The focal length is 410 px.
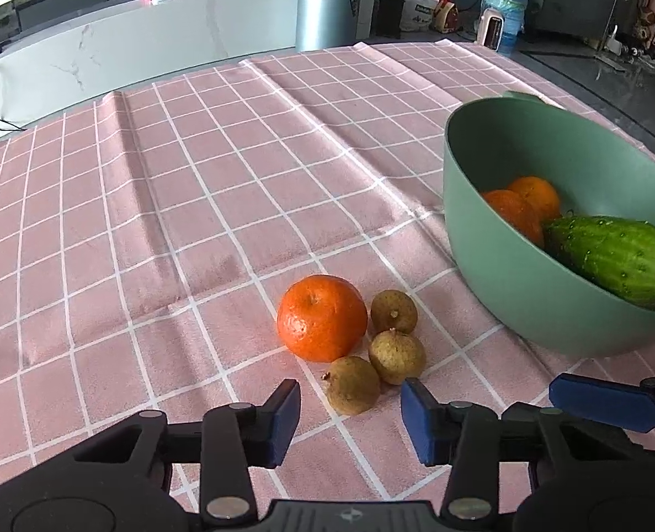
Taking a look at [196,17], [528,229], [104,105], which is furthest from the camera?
[196,17]

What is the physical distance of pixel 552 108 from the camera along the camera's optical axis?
257 millimetres

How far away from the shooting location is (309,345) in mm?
180

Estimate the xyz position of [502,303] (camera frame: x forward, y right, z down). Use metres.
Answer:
(0.191, 0.087, 0.018)

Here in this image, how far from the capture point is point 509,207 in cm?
18.4

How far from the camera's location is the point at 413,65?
487 millimetres

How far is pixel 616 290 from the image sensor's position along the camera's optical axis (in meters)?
0.133

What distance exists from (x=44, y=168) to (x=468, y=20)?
256.8 centimetres

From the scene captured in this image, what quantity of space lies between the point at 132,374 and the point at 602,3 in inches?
146.85

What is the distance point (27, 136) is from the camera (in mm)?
350

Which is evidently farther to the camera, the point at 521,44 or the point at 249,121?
the point at 521,44

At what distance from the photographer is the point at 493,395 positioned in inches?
7.48

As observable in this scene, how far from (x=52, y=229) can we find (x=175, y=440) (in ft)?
0.813

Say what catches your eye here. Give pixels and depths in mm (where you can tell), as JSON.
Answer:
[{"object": "orange tangerine", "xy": [322, 317], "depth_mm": 180}, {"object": "water bottle", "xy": [506, 10]}, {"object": "green bowl", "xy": [481, 275], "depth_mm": 197}, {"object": "metal bin", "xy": [329, 8], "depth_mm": 1318}]

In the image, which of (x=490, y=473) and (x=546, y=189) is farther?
(x=546, y=189)

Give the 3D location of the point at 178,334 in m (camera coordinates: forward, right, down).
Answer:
(0.206, -0.079, 0.035)

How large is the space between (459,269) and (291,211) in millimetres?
115

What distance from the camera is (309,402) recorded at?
7.32 inches
